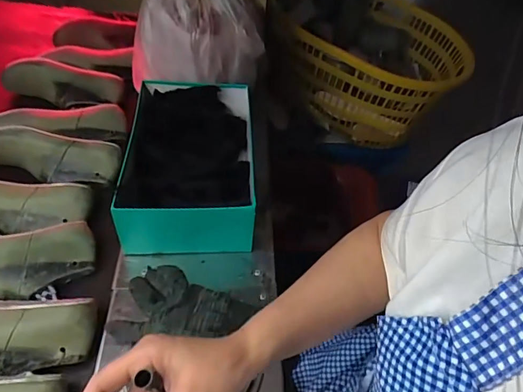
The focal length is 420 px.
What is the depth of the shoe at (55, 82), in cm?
83.0
